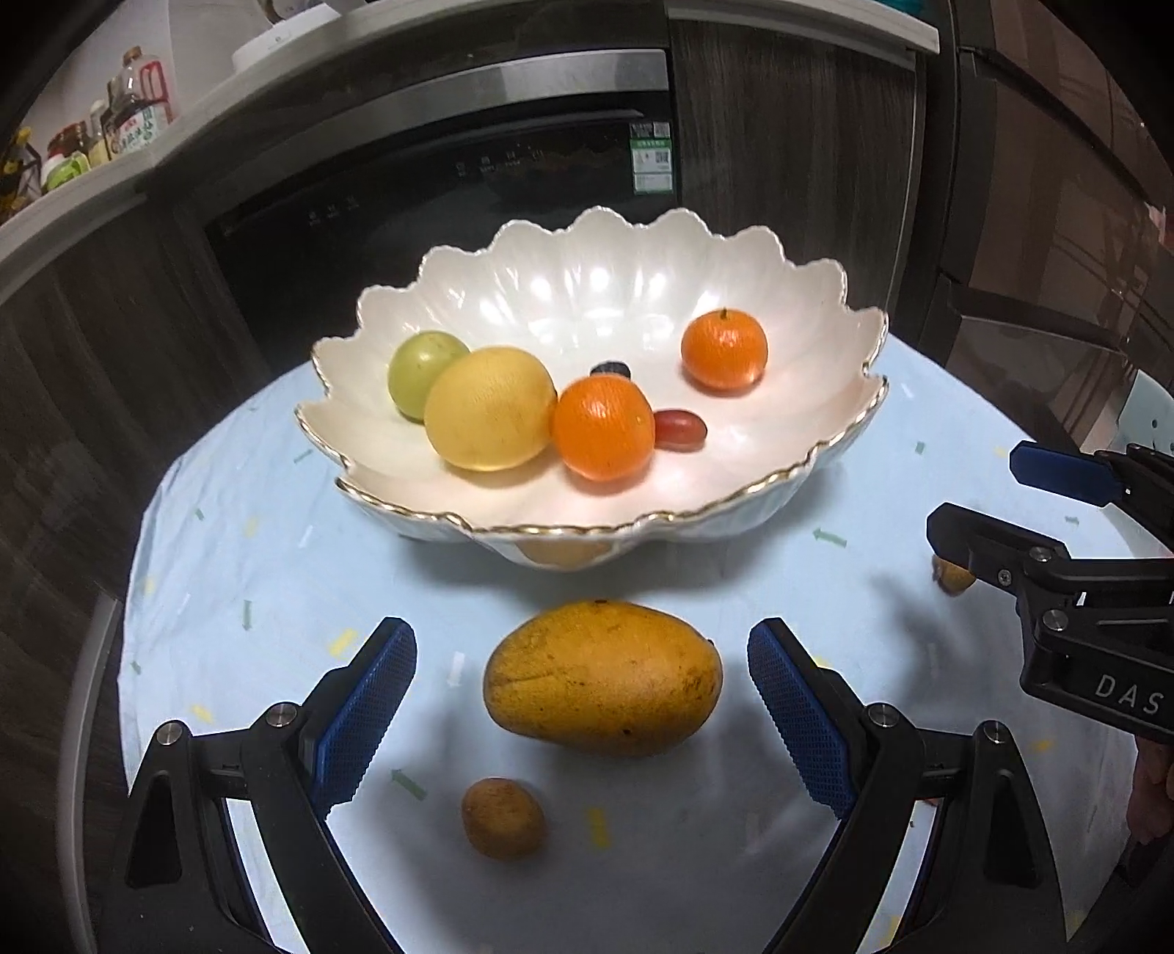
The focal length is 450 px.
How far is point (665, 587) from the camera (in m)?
0.171
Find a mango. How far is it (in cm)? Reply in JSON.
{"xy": [605, 677], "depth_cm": 11.9}
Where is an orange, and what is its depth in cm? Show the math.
Location: (601, 428)
Opposite edges: (603, 373), (603, 481)
Span in pixels = 481 - 373 = 108 px
Real span ~ 4.4 cm
Depth = focal length * real span / span in pixels = 450 * 4.4 / 108 = 18.3 cm
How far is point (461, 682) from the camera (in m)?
0.153
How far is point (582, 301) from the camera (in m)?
0.294
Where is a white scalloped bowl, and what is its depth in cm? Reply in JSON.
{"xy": [580, 296], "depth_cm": 29.5}
